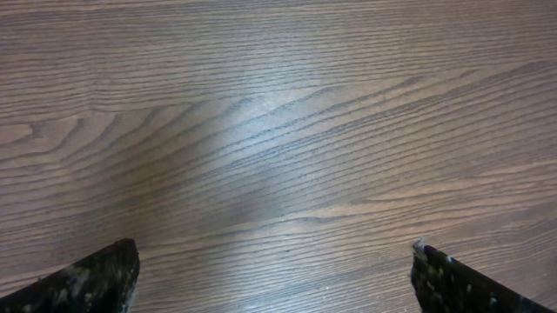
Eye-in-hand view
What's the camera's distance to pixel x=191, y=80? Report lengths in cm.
25.9 centimeters
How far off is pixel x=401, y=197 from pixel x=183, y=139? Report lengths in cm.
23.4 centimeters
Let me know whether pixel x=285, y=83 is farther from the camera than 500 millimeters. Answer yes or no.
No
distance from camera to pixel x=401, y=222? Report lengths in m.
0.307 meters
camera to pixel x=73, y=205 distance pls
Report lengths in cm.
24.3 centimeters
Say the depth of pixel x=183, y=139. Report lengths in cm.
25.9 centimeters
